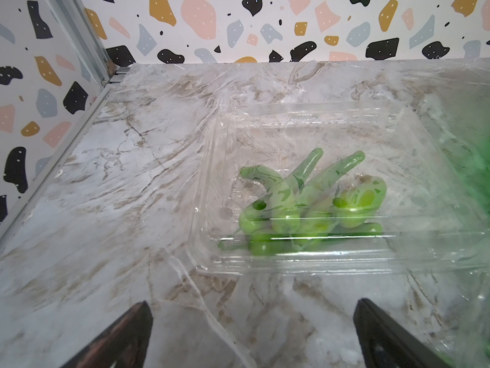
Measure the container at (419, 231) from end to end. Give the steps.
Physical size ≈ 27.0 cm
Endpoints: (197, 192), (463, 183)
Size in pixels = sqrt((463 - 197)^2 + (192 - 183)^2) = 266 px
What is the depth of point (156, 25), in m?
0.351
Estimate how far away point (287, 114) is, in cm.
28.3
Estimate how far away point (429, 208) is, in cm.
19.6
